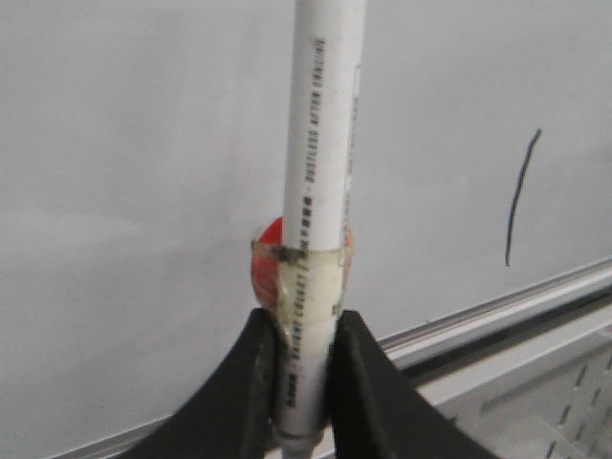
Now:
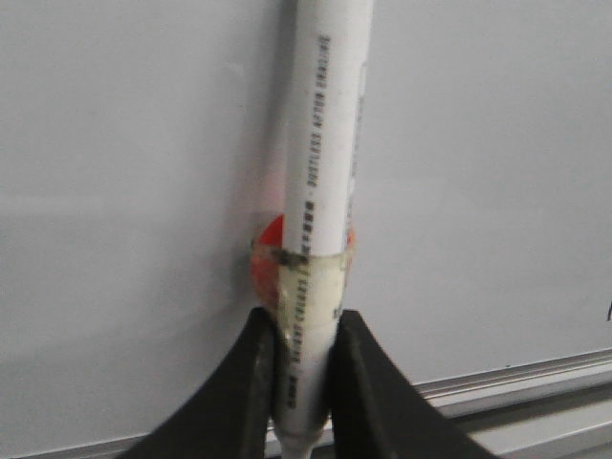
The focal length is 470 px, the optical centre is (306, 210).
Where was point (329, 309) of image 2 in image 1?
moved
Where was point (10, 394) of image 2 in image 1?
out of view
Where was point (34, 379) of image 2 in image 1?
out of view
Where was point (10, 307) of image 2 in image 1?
out of view
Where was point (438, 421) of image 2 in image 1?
on the gripper
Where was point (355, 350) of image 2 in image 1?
on the gripper
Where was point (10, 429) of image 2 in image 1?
out of view
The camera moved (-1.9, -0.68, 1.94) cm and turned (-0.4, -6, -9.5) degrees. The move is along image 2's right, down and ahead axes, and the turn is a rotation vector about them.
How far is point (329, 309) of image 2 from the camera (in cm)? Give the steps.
Same point in image 1: it moved, so can't triangulate
Depth by eye ≈ 10.3 cm
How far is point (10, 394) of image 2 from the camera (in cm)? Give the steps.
Same point in image 1: out of view, so can't triangulate
Depth by eye ≈ 12.8 cm
